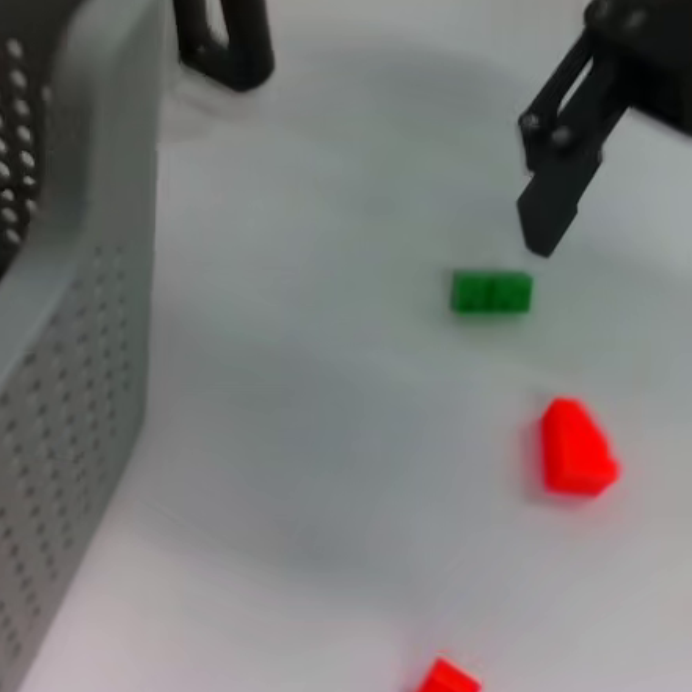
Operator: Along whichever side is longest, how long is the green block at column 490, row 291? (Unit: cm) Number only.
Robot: 3.3
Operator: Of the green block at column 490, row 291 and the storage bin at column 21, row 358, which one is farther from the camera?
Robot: green block
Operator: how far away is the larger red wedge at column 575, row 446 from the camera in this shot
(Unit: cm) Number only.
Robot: 34.0
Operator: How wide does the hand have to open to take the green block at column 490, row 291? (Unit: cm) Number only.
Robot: 1.8
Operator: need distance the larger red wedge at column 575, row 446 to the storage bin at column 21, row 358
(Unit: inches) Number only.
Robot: 8.8
